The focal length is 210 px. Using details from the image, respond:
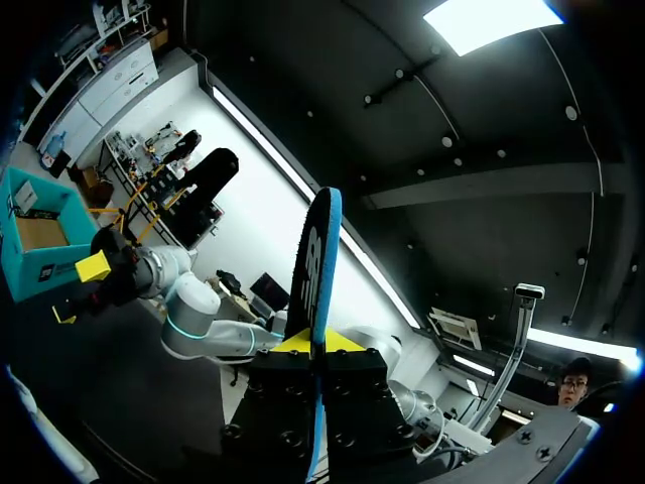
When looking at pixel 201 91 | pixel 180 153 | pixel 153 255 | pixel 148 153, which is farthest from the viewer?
pixel 201 91

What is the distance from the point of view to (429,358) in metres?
4.278

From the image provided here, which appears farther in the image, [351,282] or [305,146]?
[351,282]

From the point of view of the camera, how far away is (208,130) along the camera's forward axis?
8.842 feet

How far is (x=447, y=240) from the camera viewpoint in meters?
2.763

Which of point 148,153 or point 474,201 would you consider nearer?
point 474,201

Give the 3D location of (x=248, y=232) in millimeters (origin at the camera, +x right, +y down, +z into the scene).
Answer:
(-1072, -221, 3029)

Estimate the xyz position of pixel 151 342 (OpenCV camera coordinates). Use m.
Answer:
(-0.603, 0.339, 0.523)

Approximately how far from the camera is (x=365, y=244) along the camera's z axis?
11.493 ft

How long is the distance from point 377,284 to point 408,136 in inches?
111.34

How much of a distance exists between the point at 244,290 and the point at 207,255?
2.511 ft

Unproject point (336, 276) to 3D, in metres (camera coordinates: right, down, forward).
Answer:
(0.262, 0.504, 3.626)

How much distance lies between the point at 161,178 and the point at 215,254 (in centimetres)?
133.5

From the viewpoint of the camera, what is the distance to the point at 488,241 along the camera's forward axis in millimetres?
2102

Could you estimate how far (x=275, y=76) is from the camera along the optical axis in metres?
2.591

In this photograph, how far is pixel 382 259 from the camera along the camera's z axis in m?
3.616

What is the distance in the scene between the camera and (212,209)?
2518mm

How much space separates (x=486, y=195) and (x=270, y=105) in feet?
10.178

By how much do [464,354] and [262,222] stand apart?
504.6 cm

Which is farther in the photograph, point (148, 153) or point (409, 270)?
point (409, 270)

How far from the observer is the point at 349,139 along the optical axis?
9.369 feet

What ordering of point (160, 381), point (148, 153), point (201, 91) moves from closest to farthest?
point (160, 381)
point (148, 153)
point (201, 91)

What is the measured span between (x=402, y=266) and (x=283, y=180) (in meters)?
2.605
